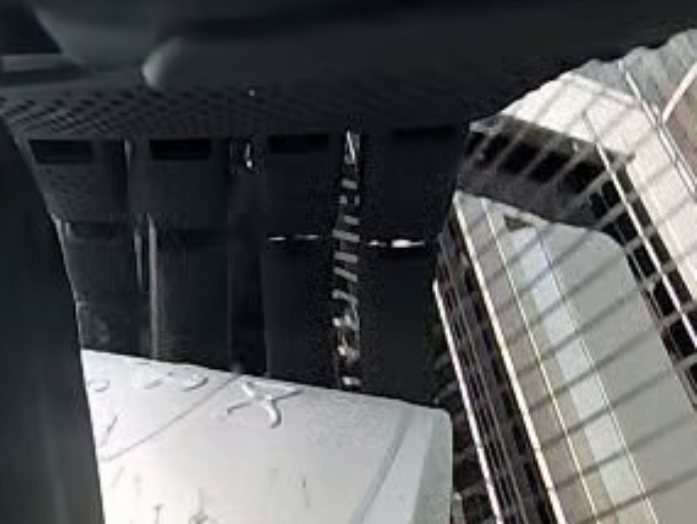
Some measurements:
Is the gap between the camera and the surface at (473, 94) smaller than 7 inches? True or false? true
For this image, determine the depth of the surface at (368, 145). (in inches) about 4.5 inches
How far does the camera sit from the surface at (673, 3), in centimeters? about 6.3 centimeters
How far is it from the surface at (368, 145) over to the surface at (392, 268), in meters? about 0.028 meters
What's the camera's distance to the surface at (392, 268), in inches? about 5.3 inches
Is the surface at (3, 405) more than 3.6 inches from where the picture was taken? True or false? false
